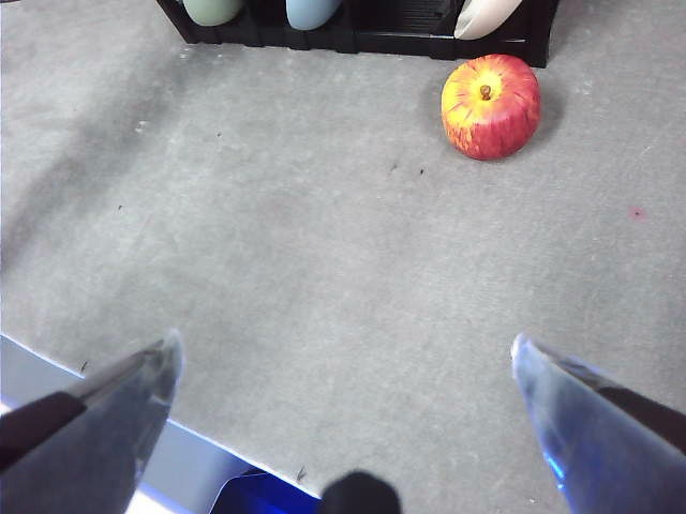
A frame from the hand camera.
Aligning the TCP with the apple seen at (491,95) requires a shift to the right.
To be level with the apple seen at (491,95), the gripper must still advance 24.0 cm.
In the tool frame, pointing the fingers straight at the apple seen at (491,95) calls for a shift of 9.8 cm to the right and 5.4 cm up.
